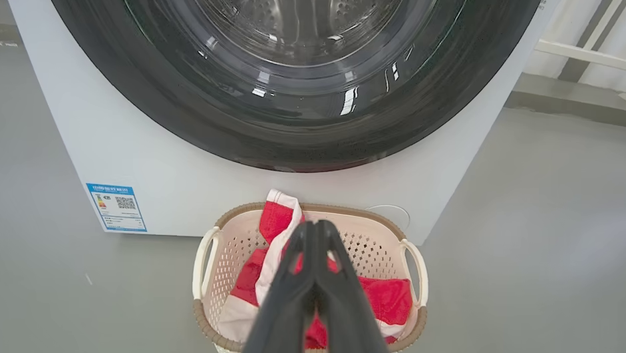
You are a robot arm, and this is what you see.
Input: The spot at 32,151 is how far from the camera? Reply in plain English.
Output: That's 68.3 centimeters.
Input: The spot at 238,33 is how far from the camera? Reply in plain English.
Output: That's 42.9 centimeters.
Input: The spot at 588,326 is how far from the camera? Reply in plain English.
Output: That's 63.5 centimeters.
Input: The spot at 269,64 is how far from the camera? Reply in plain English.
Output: That's 44.9 centimeters.
